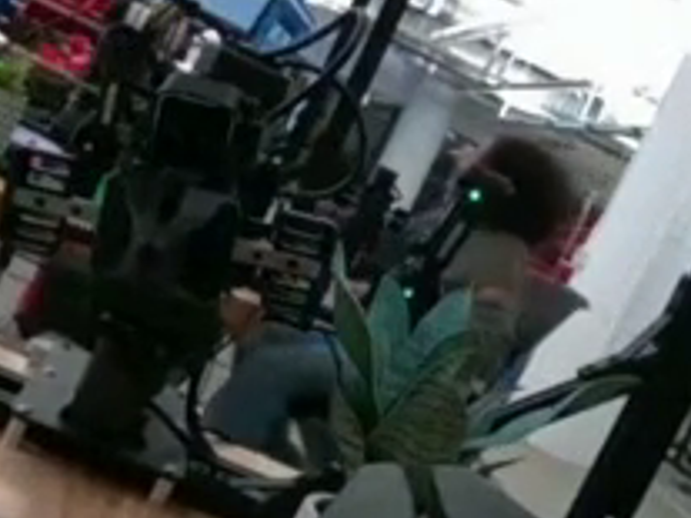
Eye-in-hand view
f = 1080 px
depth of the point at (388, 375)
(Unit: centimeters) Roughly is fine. 61
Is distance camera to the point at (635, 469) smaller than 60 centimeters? no
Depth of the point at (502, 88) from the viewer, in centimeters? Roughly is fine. 551
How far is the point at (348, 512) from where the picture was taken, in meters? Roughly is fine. 0.09
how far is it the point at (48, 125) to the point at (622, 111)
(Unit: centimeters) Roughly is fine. 390
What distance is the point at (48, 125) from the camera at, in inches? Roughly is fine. 81
